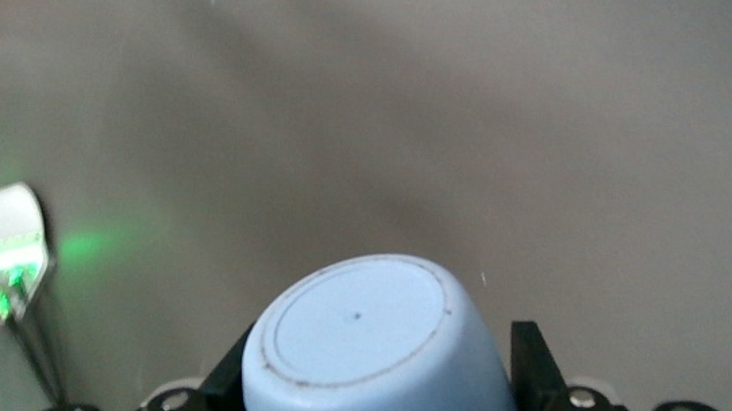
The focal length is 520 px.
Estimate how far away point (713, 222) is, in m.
0.350
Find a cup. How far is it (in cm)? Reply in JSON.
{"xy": [377, 385], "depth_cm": 10.4}
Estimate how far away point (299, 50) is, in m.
0.526
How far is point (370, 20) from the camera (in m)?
0.480
